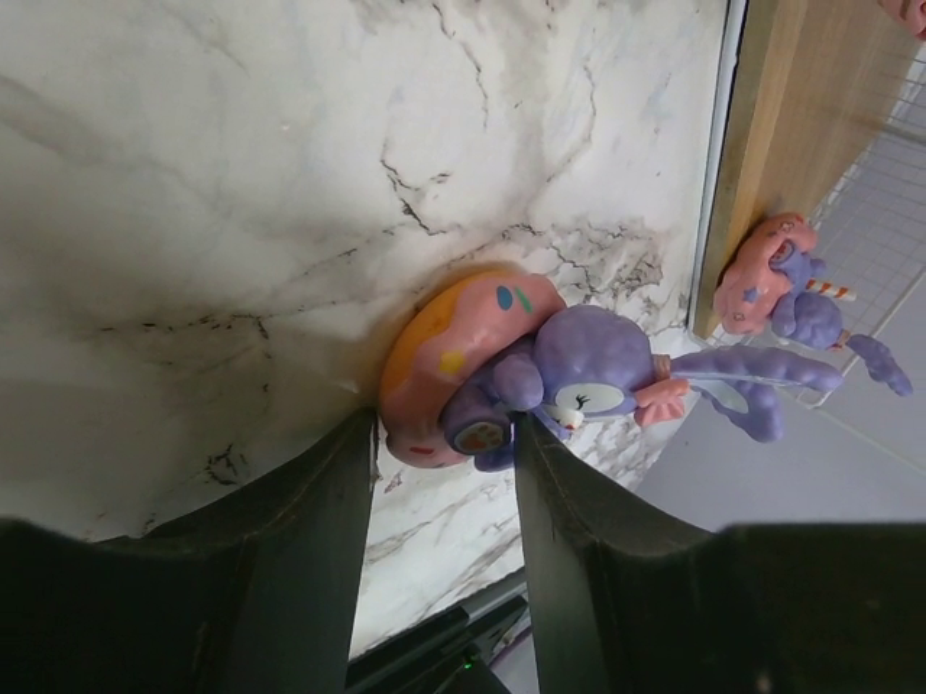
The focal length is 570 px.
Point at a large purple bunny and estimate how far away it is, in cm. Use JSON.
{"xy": [589, 365], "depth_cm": 12.8}
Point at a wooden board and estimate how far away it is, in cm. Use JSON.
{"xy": [825, 64], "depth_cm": 21.3}
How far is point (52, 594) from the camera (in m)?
0.039
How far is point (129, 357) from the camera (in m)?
0.092
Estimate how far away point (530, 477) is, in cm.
11.0
